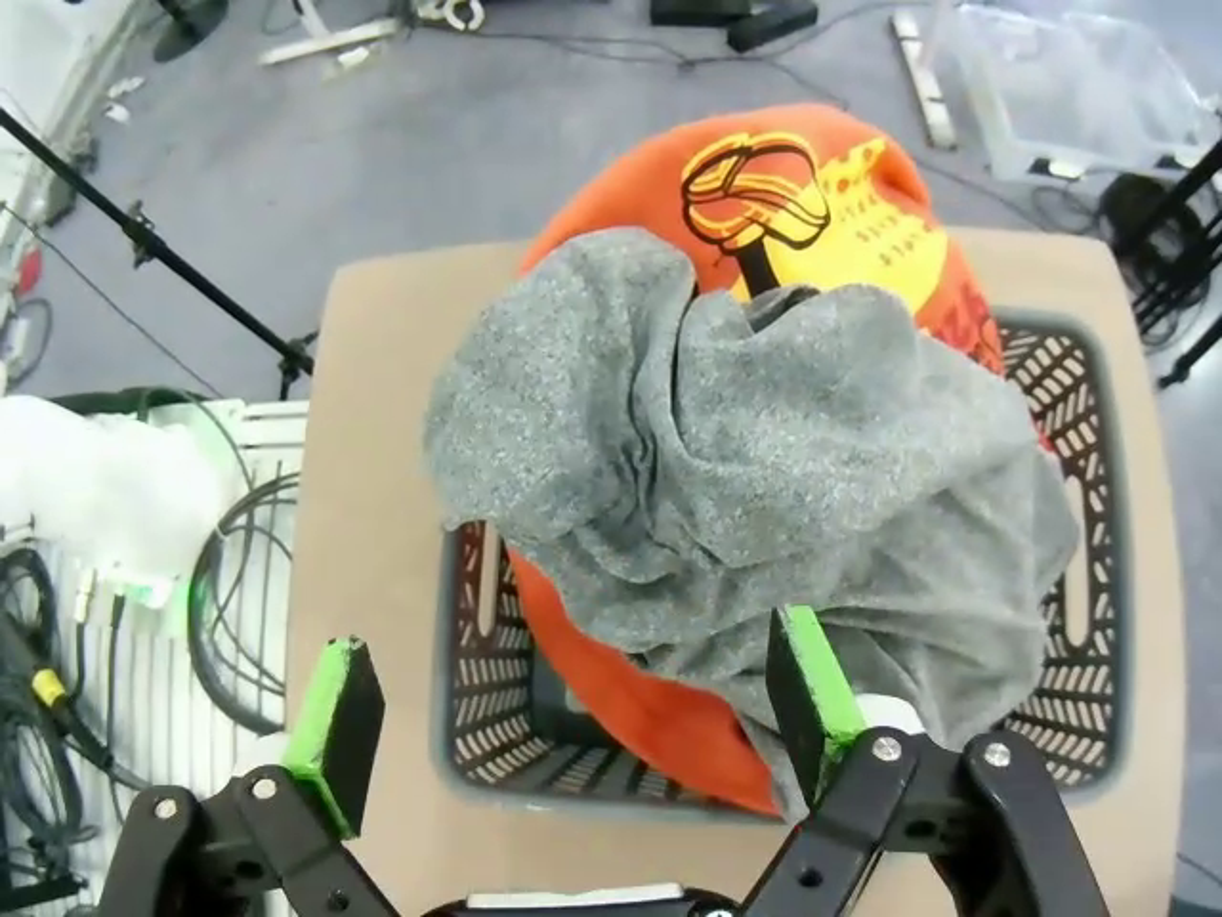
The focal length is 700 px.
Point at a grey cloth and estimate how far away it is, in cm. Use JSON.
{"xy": [707, 463], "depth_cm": 18.4}
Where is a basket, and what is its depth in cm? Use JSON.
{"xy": [516, 734], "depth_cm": 35.7}
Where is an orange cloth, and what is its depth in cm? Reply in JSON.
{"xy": [795, 191], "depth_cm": 23.7}
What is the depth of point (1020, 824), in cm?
7.3
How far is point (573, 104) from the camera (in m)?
1.573
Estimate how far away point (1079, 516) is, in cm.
28.3
